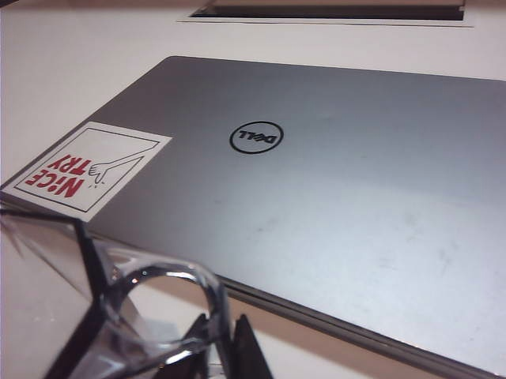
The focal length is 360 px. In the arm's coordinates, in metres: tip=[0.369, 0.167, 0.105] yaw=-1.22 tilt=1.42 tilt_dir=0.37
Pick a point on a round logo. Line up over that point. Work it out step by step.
Round logo: at (257, 137)
Where the gripper would land: below the picture
Offset right in the picture: about -0.002 m
Offset up in the picture: about 0.176 m
Picture right, in the arm's axes = (cos(yaw), sin(yaw)) = (cos(-1.22), sin(-1.22)) = (0.344, -0.939)
Picture up, in the arm's axes = (-sin(yaw), cos(yaw)) = (0.939, 0.344)
Move = offset right * picture right + offset up * picture up = -0.002 * (0.344, -0.939) + 0.176 * (0.939, 0.344) = (0.165, 0.062) m
Target = tip + move = (0.369, 0.167) + (0.165, 0.062) = (0.534, 0.229) m
Distance to move = sqrt(0.165^2 + 0.062^2) = 0.176 m
Lined up already (within 0.02 m)? 0.176 >= 0.02, so no
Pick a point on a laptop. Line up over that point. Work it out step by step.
Laptop: at (337, 193)
Where the gripper would land: below the picture
Offset right in the picture: about 0.047 m
Offset up in the picture: about 0.112 m
Picture right, in the arm's axes = (cos(yaw), sin(yaw)) = (cos(-1.22), sin(-1.22)) = (0.344, -0.939)
Picture up, in the arm's axes = (-sin(yaw), cos(yaw)) = (0.939, 0.344)
Move = offset right * picture right + offset up * picture up = 0.047 * (0.344, -0.939) + 0.112 * (0.939, 0.344) = (0.121, -0.006) m
Target = tip + move = (0.369, 0.167) + (0.121, -0.006) = (0.490, 0.161) m
Distance to move = sqrt(0.121^2 + (-0.006)^2) = 0.121 m
Lined up already (within 0.02 m)? 0.121 >= 0.02, so no
